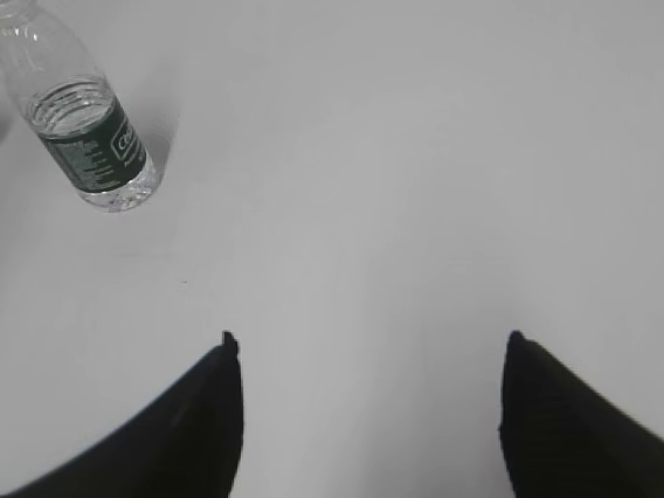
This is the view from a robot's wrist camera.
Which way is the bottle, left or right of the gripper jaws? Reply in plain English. Relative to my fingers, the bottle is on my left.
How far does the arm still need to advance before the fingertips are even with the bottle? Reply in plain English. The gripper's remaining advance to be level with the bottle is 29.8 centimetres.
